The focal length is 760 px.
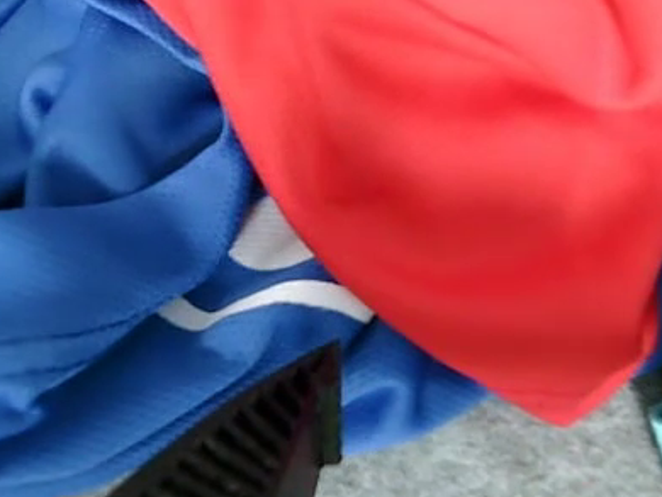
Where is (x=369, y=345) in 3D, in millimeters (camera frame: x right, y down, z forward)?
(6, 16, 126)

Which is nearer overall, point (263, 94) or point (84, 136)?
point (263, 94)

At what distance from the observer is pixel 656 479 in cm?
14.0

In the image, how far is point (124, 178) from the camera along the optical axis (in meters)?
0.133

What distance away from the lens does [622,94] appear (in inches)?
4.57

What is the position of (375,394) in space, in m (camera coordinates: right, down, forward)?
(0.008, 0.025, 0.131)

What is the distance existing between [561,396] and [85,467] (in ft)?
0.243

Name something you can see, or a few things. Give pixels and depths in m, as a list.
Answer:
- blue shirt (21, 268): 0.112 m
- red shirt (464, 117): 0.117 m

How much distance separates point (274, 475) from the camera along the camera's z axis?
0.099m

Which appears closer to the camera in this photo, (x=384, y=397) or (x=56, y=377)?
(x=56, y=377)

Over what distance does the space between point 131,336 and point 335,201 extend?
0.135 feet

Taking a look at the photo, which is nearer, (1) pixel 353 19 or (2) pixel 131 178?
(1) pixel 353 19

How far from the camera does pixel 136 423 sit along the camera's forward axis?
0.387 feet

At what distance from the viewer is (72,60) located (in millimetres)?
140

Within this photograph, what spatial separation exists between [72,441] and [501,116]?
80mm

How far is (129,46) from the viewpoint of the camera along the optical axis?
0.140m

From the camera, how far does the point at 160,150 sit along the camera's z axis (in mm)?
137
